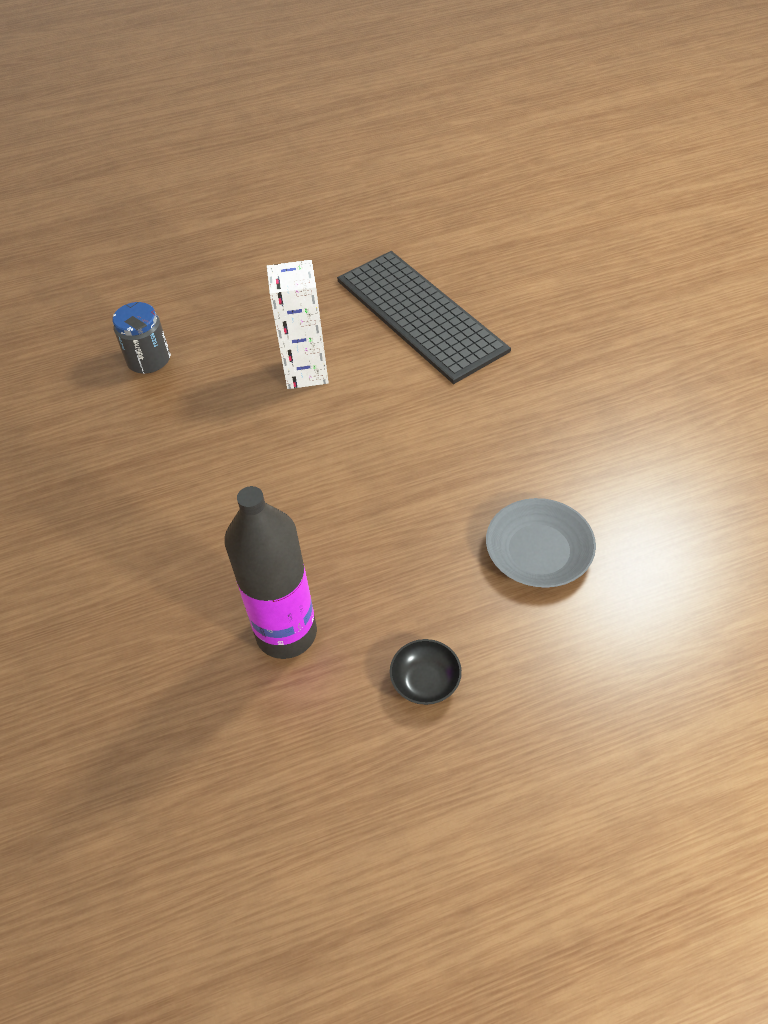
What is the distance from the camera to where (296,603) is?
1140 mm

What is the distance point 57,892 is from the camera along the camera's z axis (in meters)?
1.058

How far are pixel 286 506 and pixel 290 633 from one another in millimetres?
273

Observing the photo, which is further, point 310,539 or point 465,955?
point 310,539

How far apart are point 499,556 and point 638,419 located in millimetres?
375

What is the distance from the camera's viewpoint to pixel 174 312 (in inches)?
66.35

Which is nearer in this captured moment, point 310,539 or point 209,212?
point 310,539

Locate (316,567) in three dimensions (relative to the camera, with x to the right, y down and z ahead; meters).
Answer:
(-0.101, 0.083, 1.321)

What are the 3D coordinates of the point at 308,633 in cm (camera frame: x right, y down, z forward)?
(-10.4, 16.7, 121.6)

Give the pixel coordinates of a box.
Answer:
[298, 323]

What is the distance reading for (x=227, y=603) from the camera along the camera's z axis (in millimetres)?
1290

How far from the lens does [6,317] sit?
1.698m

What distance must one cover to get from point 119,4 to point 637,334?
1866 mm

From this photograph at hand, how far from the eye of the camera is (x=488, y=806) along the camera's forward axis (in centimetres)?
109.6

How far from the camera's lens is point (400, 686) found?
1.185 metres

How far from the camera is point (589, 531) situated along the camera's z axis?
1310 mm

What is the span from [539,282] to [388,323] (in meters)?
0.310

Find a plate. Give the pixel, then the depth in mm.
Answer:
[541,542], 1325 mm
